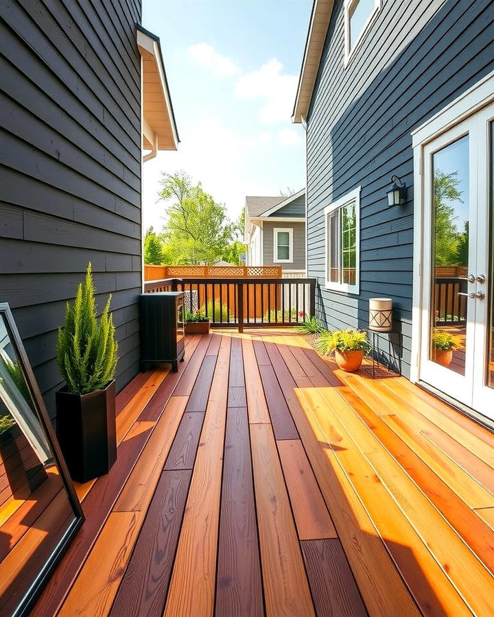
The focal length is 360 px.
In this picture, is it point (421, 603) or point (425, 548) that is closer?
point (421, 603)

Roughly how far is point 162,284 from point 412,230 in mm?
3696

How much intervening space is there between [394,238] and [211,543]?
3.17 metres

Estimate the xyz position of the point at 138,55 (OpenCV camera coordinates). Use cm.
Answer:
(-116, -272, 383)

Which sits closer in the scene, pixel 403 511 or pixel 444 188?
pixel 403 511

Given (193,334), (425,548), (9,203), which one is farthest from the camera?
(193,334)

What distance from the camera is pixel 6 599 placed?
39.0 inches

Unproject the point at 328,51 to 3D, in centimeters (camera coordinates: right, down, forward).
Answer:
(128, -405, 564)

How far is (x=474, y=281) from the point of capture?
240cm

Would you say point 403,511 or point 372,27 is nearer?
point 403,511

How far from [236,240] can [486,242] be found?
2490 cm

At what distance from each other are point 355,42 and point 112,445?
17.4 feet

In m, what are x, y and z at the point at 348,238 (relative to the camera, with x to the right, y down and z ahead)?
(1.44, -1.00, 5.08)

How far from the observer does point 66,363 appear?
172 cm

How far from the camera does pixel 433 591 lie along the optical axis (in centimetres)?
110

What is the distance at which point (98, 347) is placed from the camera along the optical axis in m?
1.84

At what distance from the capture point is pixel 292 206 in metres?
12.4

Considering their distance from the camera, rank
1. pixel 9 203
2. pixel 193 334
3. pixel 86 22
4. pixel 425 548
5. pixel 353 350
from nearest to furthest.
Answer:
pixel 425 548
pixel 9 203
pixel 86 22
pixel 353 350
pixel 193 334

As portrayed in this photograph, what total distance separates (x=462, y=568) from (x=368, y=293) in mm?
3337

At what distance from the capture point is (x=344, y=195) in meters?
5.07

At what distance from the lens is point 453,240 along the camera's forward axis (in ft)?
8.75

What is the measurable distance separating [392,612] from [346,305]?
14.1 ft

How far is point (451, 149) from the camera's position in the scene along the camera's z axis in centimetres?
266
